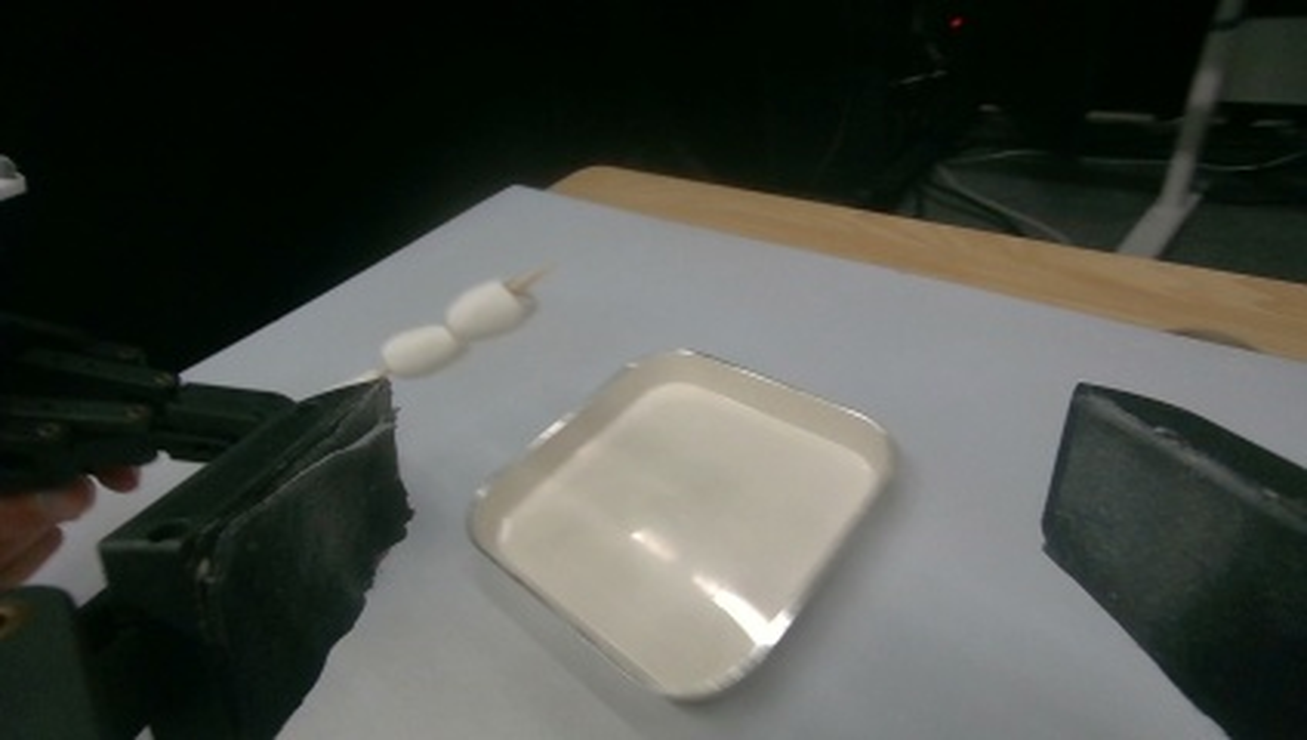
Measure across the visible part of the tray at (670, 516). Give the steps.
Actual size ≈ 14.5 cm
Edge pixels: (577, 627), (780, 386)
Size in the image = √((780 - 577)² + (627 - 386)²) = 315 px
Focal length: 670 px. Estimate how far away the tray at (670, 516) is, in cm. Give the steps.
Distance from the camera = focal length · actual size / size in the image = 670 · 14.5 / 315 = 30.8 cm
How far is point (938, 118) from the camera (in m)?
1.768
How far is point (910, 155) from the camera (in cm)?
172.1
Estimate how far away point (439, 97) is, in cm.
105.4
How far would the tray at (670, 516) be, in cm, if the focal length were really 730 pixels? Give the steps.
Distance from the camera = focal length · actual size / size in the image = 730 · 14.5 / 315 = 33.6 cm
